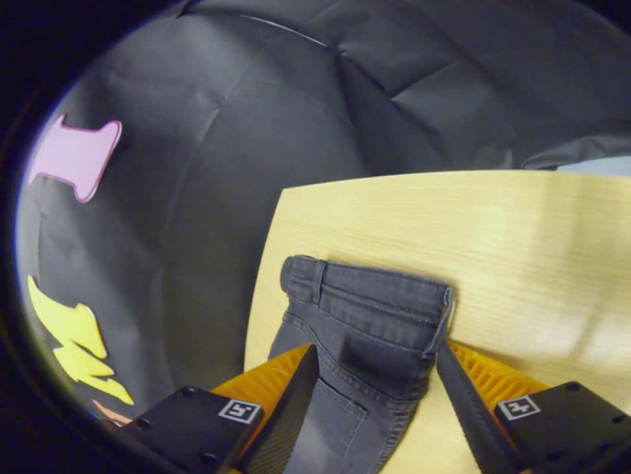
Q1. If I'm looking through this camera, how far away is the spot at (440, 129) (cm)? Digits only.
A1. 62.8

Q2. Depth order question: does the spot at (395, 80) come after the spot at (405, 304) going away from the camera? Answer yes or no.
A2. yes

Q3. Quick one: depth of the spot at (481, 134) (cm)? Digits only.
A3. 58.7

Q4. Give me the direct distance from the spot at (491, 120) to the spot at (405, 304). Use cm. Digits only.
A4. 75.7

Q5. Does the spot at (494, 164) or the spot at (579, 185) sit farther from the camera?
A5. spot at (494, 164)

